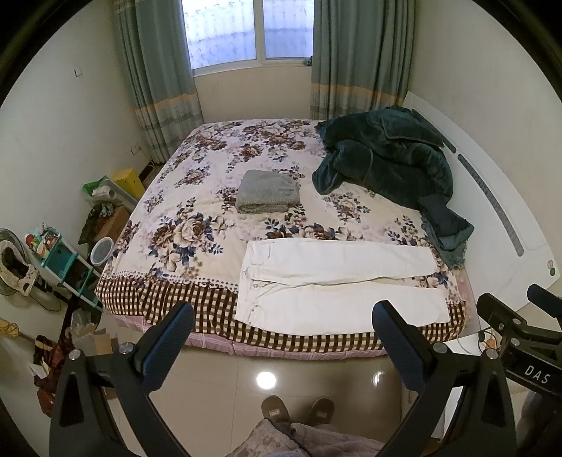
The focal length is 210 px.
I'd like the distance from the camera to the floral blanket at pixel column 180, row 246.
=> 89.5 cm
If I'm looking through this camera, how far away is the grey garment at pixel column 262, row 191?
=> 99.2 cm
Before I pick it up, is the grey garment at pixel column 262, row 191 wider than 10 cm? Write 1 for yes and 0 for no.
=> 1
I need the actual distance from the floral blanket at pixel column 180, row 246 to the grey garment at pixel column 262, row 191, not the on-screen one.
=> 46.2 cm
